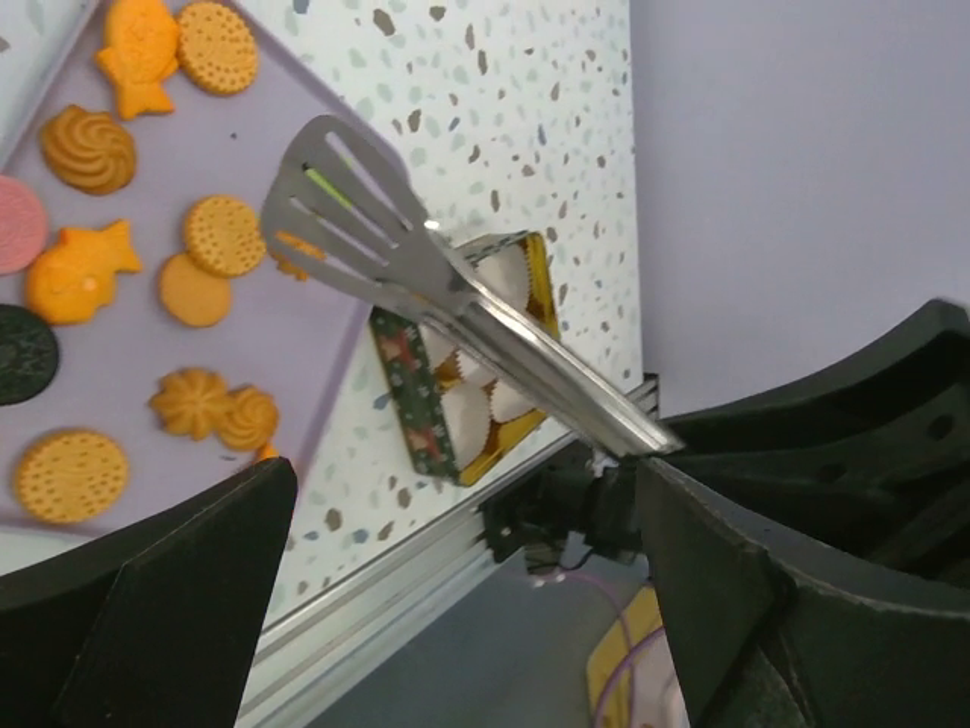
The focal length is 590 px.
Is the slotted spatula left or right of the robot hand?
left

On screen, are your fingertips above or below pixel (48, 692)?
above

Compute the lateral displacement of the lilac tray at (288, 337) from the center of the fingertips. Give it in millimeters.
left: 128

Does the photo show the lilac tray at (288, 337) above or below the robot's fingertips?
above

